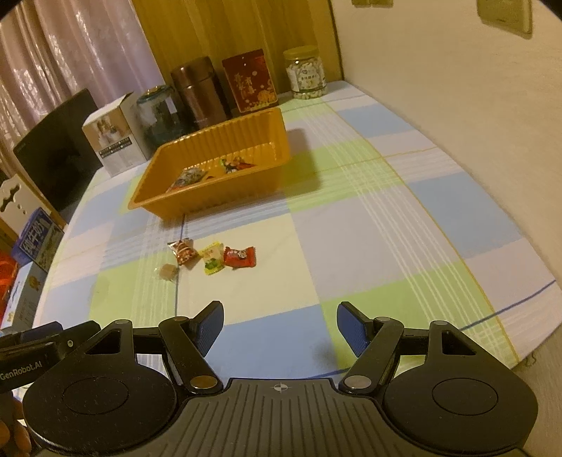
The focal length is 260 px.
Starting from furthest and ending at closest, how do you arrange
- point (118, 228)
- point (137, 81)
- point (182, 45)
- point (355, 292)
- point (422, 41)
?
point (137, 81) > point (182, 45) > point (118, 228) > point (422, 41) > point (355, 292)

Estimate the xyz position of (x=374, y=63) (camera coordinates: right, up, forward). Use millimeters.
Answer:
(217, 414, 477)

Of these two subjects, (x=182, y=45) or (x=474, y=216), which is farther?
(x=182, y=45)

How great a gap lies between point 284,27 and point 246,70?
0.613ft

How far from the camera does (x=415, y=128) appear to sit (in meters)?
0.44

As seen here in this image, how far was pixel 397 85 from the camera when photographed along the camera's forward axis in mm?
438

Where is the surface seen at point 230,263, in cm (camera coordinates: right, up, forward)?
(-6.1, -2.5, 31.4)

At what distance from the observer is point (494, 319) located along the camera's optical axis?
0.645ft

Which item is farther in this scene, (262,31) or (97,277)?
(262,31)

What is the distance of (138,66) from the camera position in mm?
1100

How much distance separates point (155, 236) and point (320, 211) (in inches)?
10.73

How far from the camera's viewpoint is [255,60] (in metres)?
0.53

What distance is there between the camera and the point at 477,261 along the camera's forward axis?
242 millimetres

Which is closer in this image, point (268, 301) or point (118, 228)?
point (268, 301)

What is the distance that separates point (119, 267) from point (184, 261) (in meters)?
0.15

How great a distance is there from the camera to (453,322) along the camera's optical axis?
8.35 inches

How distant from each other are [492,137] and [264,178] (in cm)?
33.8

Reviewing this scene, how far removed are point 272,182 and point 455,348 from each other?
342 millimetres

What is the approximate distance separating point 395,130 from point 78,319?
0.67 m

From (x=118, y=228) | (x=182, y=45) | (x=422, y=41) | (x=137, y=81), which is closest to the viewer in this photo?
(x=422, y=41)

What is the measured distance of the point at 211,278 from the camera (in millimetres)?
322

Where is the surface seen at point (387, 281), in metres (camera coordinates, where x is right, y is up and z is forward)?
(0.113, -0.041, 0.262)

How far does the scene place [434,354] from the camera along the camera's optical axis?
0.209ft
